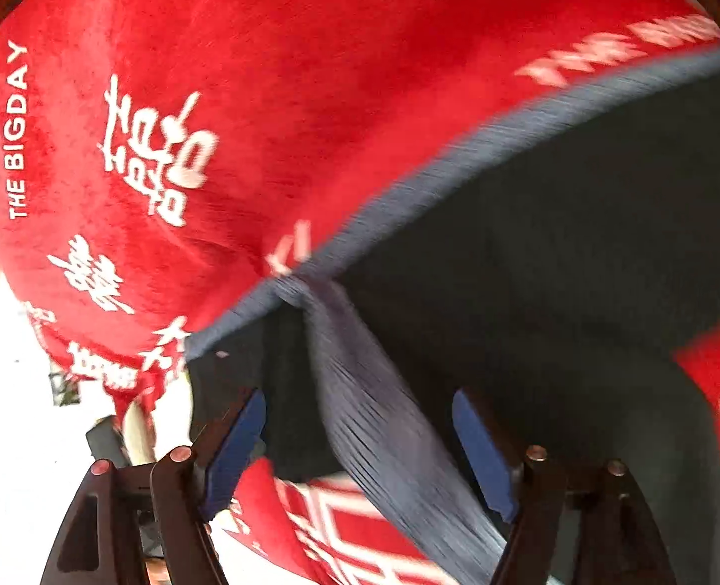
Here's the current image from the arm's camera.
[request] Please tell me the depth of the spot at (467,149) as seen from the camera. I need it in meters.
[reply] 0.163 m
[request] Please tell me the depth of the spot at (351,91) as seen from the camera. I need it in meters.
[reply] 0.194 m
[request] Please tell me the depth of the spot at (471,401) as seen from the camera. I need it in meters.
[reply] 0.092 m
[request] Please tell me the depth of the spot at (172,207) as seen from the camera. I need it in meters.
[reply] 0.269 m
